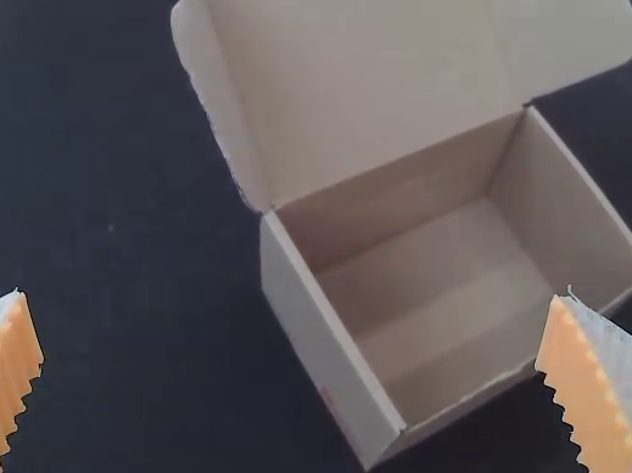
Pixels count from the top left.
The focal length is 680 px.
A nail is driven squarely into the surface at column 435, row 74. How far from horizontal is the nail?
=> 53 deg
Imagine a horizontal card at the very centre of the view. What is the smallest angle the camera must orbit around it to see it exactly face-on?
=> 32 deg
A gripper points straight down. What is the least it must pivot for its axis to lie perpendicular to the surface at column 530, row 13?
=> 59 deg
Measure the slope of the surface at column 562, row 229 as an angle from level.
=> 89 deg
